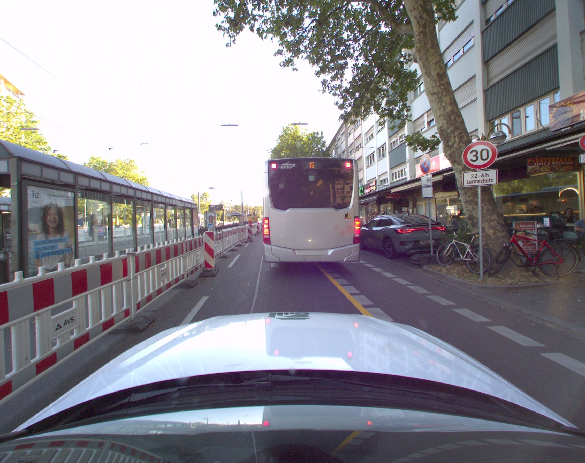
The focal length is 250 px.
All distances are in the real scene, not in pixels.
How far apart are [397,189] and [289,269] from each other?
1366 centimetres

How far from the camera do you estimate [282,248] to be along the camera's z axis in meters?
6.42

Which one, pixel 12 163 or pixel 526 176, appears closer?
pixel 12 163

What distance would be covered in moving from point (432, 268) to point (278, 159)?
197 inches

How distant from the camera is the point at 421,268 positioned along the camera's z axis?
7379 millimetres

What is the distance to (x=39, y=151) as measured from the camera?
17.4 ft

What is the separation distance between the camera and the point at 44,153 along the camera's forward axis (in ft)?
17.3

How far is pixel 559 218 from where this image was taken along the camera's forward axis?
10263 millimetres

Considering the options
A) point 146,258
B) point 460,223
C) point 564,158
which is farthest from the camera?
point 564,158

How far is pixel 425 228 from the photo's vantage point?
8400mm

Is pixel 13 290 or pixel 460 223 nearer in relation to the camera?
pixel 13 290

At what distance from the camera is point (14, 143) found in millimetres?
4639

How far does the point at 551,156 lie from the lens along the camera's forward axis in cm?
935

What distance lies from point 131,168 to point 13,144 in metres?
72.7

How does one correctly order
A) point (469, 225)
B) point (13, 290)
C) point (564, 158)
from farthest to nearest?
point (564, 158) → point (469, 225) → point (13, 290)

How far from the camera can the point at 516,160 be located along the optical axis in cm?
1011

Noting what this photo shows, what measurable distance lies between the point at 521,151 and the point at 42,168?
43.2ft

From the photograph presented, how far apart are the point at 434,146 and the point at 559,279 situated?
13.0ft

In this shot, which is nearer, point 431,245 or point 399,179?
point 431,245

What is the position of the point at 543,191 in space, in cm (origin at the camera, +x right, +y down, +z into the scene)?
(1582, -250, 1617)

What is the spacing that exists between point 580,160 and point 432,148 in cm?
614

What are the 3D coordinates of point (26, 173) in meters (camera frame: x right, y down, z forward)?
(-5.00, -1.08, 4.51)

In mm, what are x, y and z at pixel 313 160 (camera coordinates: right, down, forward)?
(516, -1809, 6354)
